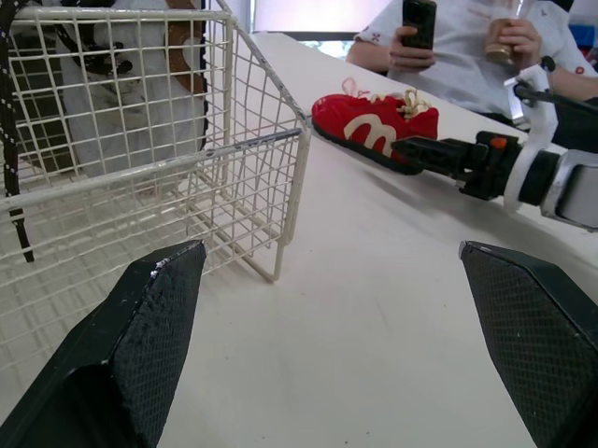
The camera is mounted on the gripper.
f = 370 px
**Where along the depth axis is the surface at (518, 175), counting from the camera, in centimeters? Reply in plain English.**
From the viewpoint of this photo, the surface at (518, 175) is 29.7 cm away.

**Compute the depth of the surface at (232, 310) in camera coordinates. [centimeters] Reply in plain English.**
From the lens, the surface at (232, 310) is about 21.1 cm away.

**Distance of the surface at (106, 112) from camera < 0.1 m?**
No

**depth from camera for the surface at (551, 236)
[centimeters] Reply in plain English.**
From the viewpoint of this photo, the surface at (551, 236) is 31.8 cm away.

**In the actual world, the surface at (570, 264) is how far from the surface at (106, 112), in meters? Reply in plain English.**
distance from the surface at (570, 264) to the surface at (106, 112) is roughly 0.348 m

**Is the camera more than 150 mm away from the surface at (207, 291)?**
Yes

